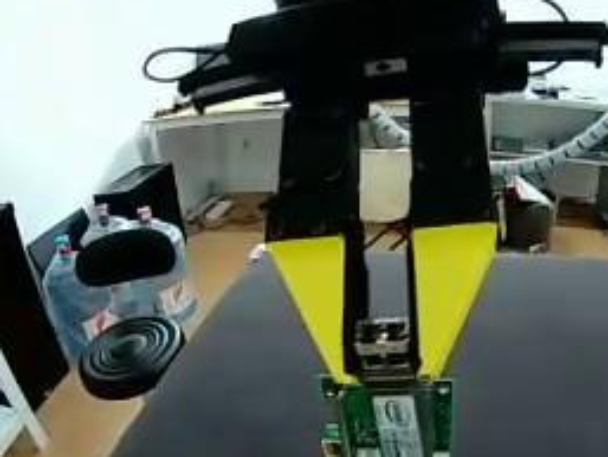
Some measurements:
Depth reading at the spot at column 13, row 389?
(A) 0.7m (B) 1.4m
(B)
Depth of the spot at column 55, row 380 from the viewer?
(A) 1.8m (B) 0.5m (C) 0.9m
(A)
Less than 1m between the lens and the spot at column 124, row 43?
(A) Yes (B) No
(B)
